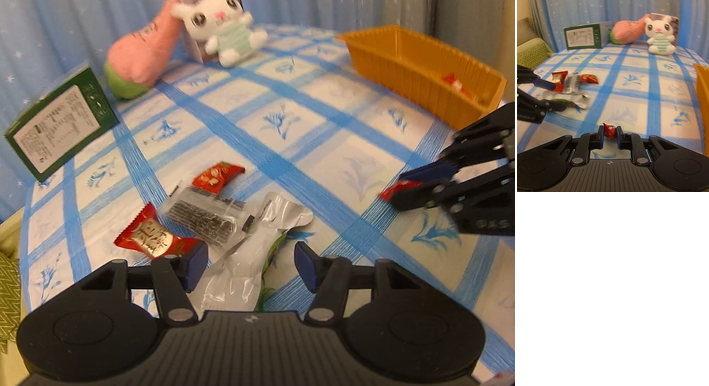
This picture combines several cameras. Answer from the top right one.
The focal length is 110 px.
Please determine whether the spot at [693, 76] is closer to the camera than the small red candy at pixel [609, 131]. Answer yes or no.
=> no
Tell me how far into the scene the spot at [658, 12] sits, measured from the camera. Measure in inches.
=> 19.5 in
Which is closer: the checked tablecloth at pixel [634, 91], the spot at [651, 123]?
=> the spot at [651, 123]
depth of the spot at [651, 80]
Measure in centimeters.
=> 29.1 cm
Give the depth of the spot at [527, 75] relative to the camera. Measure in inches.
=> 6.4 in
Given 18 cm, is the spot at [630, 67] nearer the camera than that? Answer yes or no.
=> no
